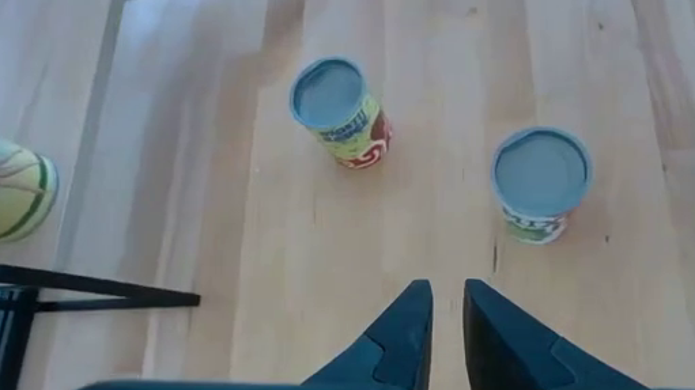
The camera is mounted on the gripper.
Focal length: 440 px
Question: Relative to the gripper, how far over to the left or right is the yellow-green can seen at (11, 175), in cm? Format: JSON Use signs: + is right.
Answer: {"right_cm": -26.0}

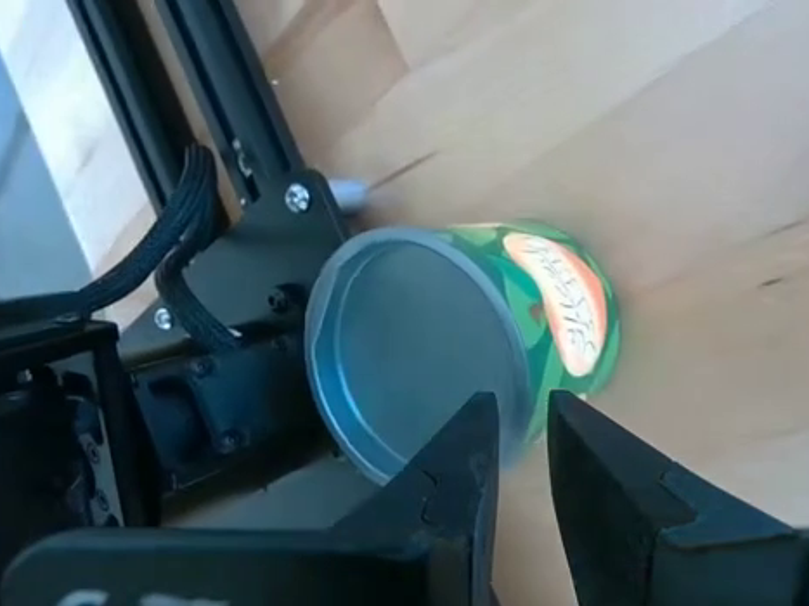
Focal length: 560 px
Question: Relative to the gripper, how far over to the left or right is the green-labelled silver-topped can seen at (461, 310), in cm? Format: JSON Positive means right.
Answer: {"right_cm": -1.1}

